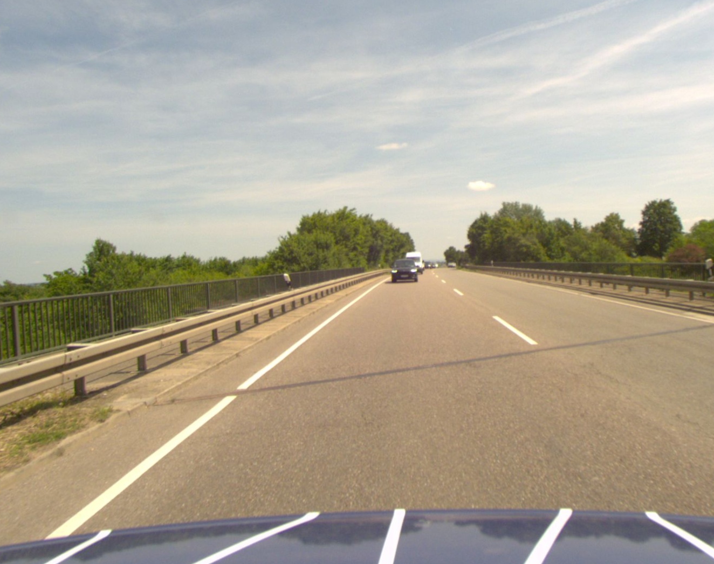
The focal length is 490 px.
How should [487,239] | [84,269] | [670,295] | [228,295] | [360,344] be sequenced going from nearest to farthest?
[360,344]
[670,295]
[228,295]
[84,269]
[487,239]

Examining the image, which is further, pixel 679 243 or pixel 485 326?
pixel 679 243

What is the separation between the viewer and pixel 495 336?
10958 mm

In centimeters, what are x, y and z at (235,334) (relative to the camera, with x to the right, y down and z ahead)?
(-261, 114, 1117)

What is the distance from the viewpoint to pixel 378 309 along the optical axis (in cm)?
1657

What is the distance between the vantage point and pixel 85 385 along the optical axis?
549cm

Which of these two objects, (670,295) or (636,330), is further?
(670,295)

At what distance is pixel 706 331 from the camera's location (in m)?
10.7

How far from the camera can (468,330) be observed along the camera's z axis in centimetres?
1205

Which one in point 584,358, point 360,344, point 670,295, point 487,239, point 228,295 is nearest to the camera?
point 584,358

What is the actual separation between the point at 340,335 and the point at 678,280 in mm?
11943

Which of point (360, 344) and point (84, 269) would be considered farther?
point (84, 269)

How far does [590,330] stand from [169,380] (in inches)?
359

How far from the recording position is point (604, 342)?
971cm

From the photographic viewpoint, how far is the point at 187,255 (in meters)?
67.7

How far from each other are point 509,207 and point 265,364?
7509 cm

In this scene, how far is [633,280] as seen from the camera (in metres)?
18.8

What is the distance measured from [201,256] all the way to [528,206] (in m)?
48.6

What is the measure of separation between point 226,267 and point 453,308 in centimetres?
6151

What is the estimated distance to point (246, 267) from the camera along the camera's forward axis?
76701mm

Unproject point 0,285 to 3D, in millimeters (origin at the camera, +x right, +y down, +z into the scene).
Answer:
(-28777, 182, 43022)

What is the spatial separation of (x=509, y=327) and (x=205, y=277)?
56.2 meters

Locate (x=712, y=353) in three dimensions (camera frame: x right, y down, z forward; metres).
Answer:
(6.32, 1.28, 8.21)
